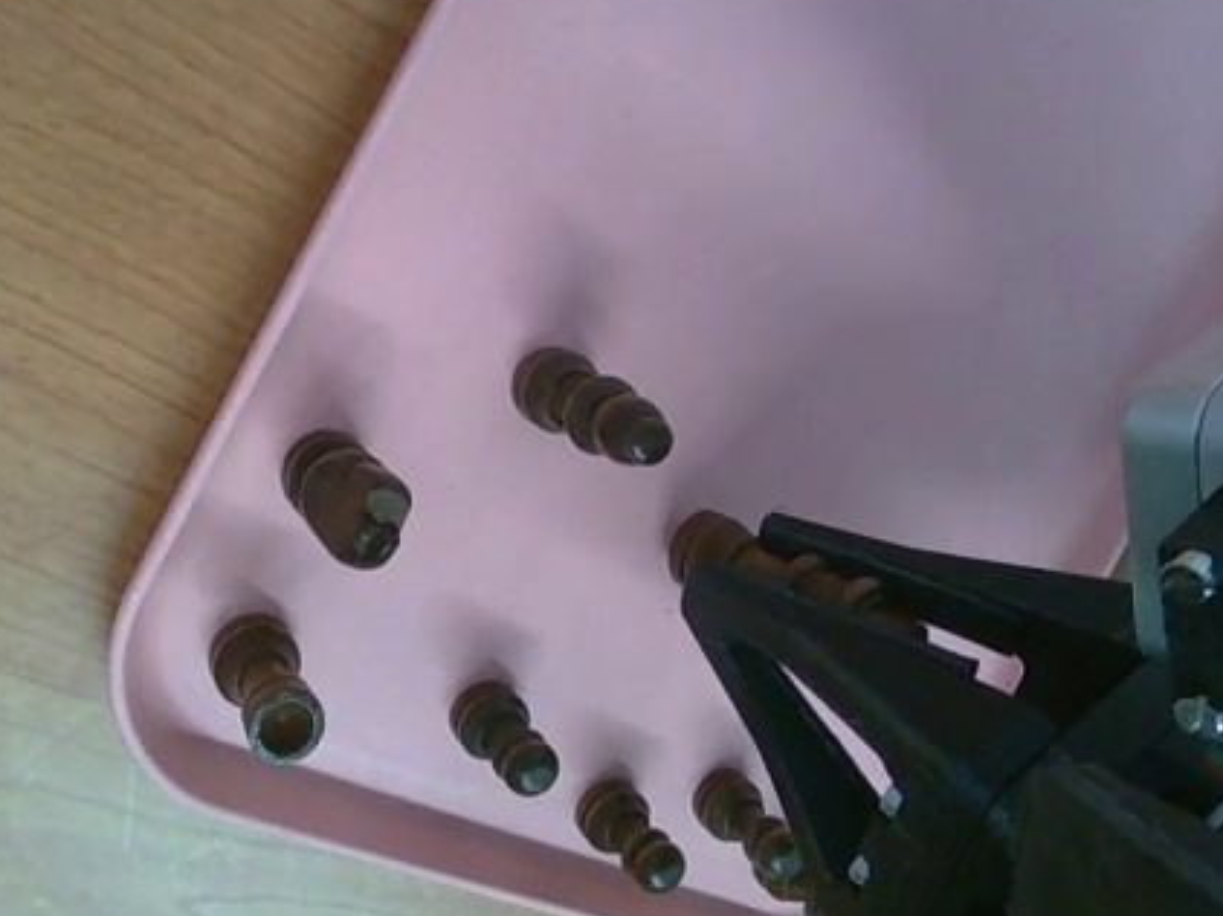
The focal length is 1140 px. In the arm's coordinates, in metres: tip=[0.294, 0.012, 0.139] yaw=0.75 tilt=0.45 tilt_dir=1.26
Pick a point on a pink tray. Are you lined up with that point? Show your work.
Pink tray: at (870, 79)
Where the gripper would land: (225, 481)
Gap right in the image ≈ 0.140 m
Gap up in the image ≈ 0.074 m
Image right, in the arm's axes = (cos(yaw), sin(yaw)) = (cos(0.75), sin(0.75)) = (0.732, 0.682)
Image up, in the arm's axes = (-sin(yaw), cos(yaw)) = (-0.682, 0.732)
Move = gap right * image right + gap up * image up = 0.140 * (0.732, 0.682) + 0.074 * (-0.682, 0.732) = (0.052, 0.150) m
Goal = tip + move = (0.294, 0.012) + (0.052, 0.150) = (0.346, 0.162) m
Length of the move = sqrt(0.052^2 + 0.150^2) = 0.159 m
Lined up (within 0.02 m)? 0.159 >= 0.02, so no
